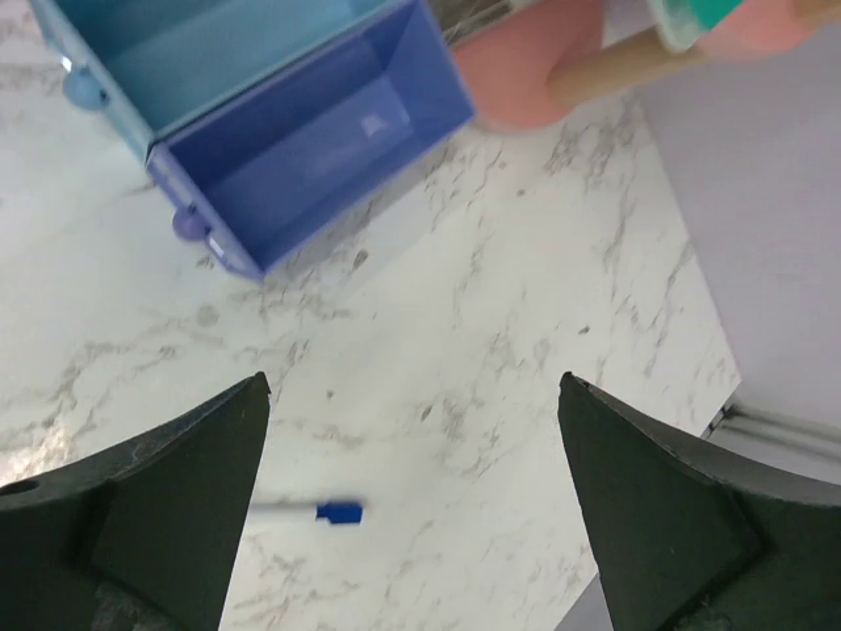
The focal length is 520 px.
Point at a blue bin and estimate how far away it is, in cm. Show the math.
Pixel: (258, 174)
Edges: (177, 228), (453, 65)
Size in the image = √((453 - 177)² + (228 - 65)²) = 321 px
Physical size ≈ 17.9 cm
Distance = focal length × physical size / size in the image = 520 × 17.9 / 321 = 29.0 cm
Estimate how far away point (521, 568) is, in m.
0.46
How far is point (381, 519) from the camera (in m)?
0.39
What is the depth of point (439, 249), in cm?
38.7
